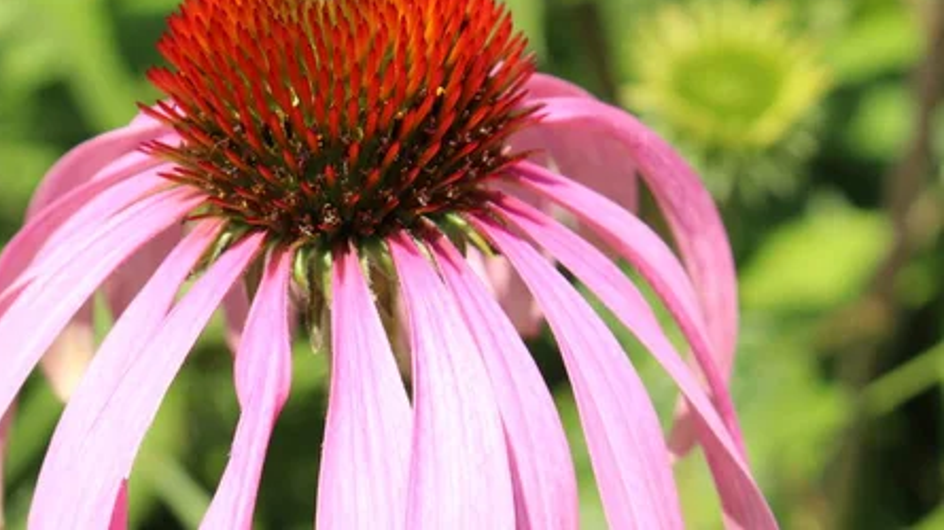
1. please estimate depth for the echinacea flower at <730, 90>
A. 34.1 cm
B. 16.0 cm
A.
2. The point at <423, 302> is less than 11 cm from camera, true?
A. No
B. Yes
A.
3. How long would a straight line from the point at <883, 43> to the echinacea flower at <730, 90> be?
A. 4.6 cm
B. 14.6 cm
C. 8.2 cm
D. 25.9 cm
A.
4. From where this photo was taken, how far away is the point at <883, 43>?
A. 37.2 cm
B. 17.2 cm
A.
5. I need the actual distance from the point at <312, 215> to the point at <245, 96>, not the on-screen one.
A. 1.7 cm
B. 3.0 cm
A.
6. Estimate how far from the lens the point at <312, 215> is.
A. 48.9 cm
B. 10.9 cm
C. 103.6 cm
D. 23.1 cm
D.
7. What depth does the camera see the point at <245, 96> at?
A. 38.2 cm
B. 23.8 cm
B.
